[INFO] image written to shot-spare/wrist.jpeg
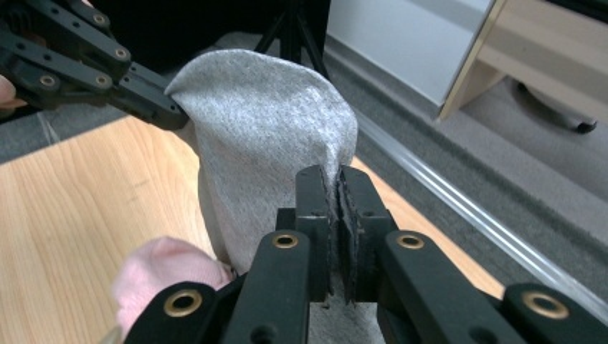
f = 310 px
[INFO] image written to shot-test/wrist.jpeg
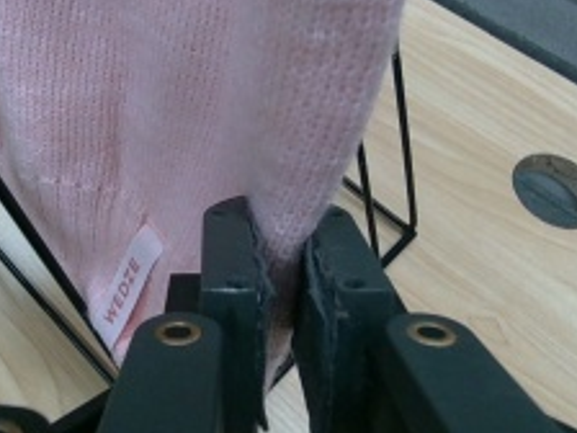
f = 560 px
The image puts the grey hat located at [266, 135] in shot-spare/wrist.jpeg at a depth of 135 millimeters.
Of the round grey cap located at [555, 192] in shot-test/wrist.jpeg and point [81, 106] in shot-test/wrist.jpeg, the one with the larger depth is the round grey cap located at [555, 192] in shot-test/wrist.jpeg.
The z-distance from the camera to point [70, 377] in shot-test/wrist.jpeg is 233 millimeters.
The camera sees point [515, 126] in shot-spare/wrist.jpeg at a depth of 1404 millimeters.
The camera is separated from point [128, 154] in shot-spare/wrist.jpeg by 469 millimeters.
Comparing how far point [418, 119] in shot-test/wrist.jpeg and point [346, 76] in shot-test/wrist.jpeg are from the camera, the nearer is point [346, 76] in shot-test/wrist.jpeg.
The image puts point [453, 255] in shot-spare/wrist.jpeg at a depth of 387 millimeters.
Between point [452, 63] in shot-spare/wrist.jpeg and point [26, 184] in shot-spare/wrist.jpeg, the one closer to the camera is point [26, 184] in shot-spare/wrist.jpeg.
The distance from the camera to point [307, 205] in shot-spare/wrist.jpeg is 84 millimeters.
